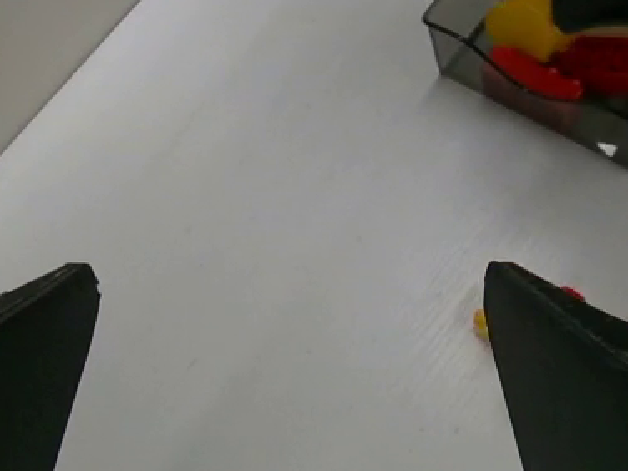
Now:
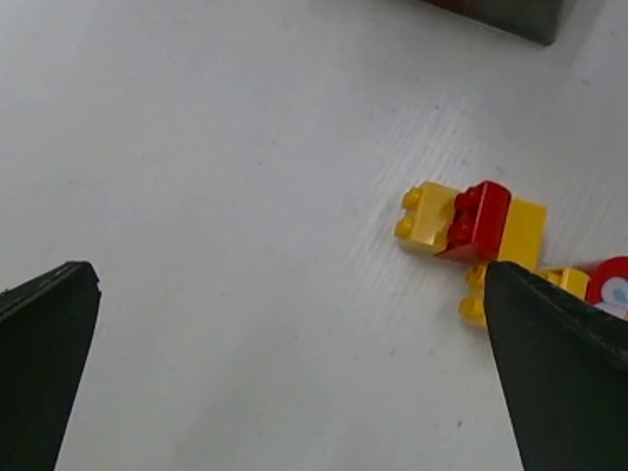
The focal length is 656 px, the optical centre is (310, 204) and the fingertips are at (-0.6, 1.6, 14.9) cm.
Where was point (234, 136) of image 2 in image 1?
[335, 212]
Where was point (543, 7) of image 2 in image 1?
out of view
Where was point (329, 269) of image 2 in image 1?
[407, 344]
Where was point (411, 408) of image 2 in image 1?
out of view
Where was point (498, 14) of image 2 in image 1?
[592, 138]
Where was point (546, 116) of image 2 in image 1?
out of view
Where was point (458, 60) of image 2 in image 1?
[550, 174]
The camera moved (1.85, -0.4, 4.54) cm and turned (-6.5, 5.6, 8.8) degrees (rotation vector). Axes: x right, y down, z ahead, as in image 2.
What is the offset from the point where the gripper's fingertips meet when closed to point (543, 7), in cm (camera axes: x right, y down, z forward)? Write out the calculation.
Match in image 1: out of view, so can't triangulate
Depth ≈ 33.4 cm
Right of the camera ≈ 12.0 cm
Down from the camera ≈ -10.1 cm
From the fingertips = (right, down, depth) - fingertips = (12.0, -10.1, 33.4) - (-0.6, 1.6, 14.9) = (12.6, -11.7, 18.5) cm
Between the fingers? no
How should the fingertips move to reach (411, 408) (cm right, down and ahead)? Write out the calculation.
Match in image 1: out of view, so can't triangulate
Depth ≈ 33.8 cm
Right of the camera = (x - centre x) * depth / focal length = (411 - 310) * 33.8 / 656 = 5.2 cm
Down from the camera = (y - centre y) * depth / focal length = (408 - 204) * 33.8 / 656 = 10.5 cm
From the fingertips = (right, down, depth) - fingertips = (5.2, 10.5, 33.8) - (-0.6, 1.6, 14.9) = (5.8, 8.9, 18.9) cm
Between the fingers? no
